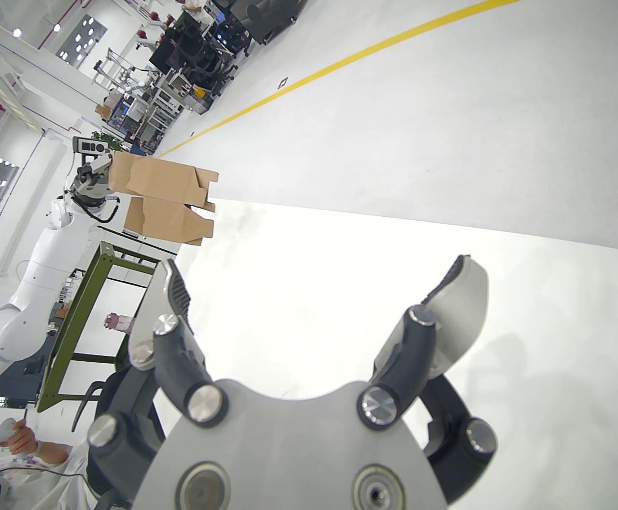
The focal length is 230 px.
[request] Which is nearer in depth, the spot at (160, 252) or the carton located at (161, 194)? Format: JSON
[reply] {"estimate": "carton located at (161, 194)"}
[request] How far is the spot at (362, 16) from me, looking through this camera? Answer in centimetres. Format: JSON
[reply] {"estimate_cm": 190.1}
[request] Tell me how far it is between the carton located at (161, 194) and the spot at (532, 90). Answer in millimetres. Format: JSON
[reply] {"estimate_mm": 1326}
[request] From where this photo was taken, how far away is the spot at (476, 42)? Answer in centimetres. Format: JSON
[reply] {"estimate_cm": 105.8}
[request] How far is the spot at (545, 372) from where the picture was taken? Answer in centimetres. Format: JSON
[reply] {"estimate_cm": 17.4}
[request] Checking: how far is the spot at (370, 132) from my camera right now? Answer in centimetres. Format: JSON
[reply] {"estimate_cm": 131.1}
